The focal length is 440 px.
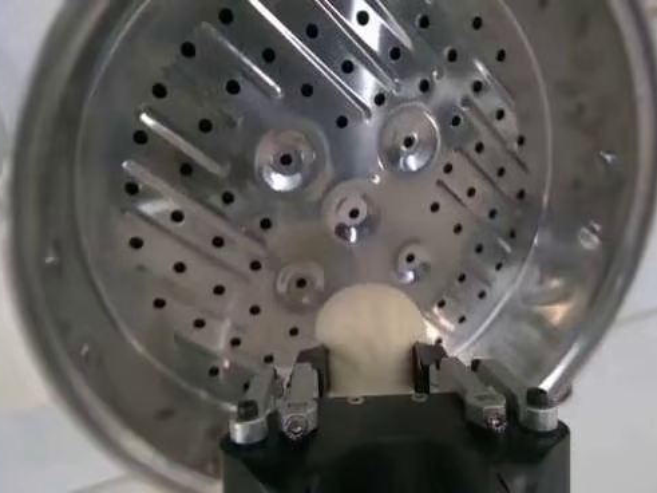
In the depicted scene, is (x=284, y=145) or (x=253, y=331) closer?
(x=284, y=145)

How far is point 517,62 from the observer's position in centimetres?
25.1

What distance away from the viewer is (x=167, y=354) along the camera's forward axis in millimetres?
246

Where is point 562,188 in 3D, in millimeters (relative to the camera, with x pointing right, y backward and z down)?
(151, -279, -38)

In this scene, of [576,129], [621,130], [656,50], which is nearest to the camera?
[656,50]

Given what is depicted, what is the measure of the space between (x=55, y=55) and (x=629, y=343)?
2.091ft

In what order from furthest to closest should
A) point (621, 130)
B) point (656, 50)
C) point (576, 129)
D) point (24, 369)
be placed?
point (576, 129), point (621, 130), point (656, 50), point (24, 369)

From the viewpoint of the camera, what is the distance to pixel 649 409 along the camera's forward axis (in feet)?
1.436

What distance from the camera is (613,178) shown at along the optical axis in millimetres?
245

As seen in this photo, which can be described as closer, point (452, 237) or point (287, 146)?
point (287, 146)

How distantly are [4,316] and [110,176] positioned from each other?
7.2 centimetres

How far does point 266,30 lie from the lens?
206mm

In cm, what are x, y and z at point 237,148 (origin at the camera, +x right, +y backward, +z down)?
(-4.5, -22.2, -4.8)

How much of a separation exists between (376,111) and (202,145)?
9.1cm

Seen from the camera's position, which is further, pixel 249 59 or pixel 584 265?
pixel 584 265

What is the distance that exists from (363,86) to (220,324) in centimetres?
15.1

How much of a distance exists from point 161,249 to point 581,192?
24.8 cm

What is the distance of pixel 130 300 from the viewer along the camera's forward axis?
0.756ft

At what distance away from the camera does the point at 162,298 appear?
238 millimetres

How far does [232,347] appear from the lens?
25.9 centimetres

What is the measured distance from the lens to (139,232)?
22.2 centimetres

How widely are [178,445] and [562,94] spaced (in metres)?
0.275

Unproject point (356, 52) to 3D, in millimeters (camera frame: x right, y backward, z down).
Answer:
(14, -222, -97)
